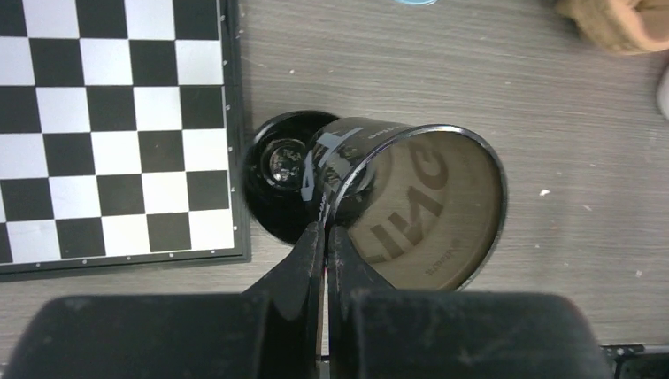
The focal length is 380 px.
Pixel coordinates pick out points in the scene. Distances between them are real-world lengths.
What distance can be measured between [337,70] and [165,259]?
0.762 ft

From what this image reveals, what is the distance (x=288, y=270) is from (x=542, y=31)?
421mm

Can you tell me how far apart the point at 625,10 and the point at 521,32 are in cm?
8.8

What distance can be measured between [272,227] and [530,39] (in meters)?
0.336

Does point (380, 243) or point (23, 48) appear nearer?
point (380, 243)

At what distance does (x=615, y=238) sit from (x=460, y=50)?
0.305 metres

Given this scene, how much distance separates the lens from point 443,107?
1.270 feet

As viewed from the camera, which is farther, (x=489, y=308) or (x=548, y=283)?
(x=548, y=283)

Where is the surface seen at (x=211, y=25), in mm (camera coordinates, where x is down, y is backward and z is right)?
(-135, -309, -101)

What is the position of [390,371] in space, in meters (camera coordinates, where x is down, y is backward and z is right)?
(0.014, -0.030, 0.004)

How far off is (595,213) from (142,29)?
1.672ft

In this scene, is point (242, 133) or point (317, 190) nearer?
point (317, 190)

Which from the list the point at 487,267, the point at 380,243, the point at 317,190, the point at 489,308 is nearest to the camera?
the point at 489,308

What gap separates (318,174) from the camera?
18.3cm

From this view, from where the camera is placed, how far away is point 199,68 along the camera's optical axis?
313 millimetres

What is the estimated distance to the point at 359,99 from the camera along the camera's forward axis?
0.368 meters

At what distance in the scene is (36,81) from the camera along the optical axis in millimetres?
290

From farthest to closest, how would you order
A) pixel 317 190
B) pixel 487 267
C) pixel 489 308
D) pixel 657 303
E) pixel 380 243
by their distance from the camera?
pixel 657 303 > pixel 487 267 > pixel 380 243 > pixel 317 190 > pixel 489 308

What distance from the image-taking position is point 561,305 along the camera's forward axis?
34 millimetres

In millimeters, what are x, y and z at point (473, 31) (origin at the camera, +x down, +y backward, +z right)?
(-158, -380, 139)

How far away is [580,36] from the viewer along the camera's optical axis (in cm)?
40.6

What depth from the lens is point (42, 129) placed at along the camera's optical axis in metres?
0.297

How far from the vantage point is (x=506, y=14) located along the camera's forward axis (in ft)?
1.260
